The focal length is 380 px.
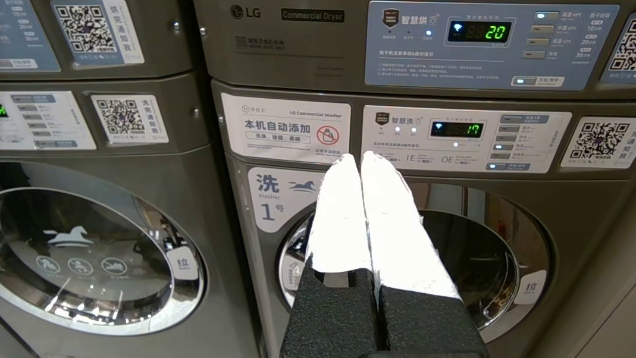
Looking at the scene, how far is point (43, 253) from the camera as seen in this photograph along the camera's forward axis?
84.0 centimetres

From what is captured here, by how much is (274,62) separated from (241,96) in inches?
3.00

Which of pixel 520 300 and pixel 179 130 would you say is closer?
pixel 179 130

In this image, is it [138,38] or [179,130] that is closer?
[138,38]

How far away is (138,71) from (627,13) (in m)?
0.63

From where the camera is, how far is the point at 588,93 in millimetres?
493

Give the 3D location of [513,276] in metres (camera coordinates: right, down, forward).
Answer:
(0.388, 0.192, 0.754)

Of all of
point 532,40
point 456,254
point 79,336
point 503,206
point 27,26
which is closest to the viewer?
point 532,40

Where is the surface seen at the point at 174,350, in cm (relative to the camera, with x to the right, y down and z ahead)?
(-38.8, 46.3, 104.8)

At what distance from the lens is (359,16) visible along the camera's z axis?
45.7cm

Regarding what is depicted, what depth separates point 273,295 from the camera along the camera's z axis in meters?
0.85

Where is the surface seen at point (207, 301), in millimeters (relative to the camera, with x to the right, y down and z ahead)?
(-258, 288, 914)

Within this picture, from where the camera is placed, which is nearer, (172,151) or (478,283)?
(172,151)

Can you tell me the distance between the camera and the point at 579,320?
85.3cm

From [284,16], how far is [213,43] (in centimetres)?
11.2

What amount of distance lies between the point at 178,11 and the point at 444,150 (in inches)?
16.53

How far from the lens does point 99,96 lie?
0.59m

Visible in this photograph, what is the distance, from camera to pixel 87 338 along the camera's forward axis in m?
1.02

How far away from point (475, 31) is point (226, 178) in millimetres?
489

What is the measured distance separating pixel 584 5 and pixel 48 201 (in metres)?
0.91

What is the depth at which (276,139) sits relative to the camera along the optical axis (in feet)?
1.94

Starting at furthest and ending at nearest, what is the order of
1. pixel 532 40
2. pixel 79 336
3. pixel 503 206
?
pixel 79 336, pixel 503 206, pixel 532 40

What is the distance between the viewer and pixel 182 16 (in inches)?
21.30
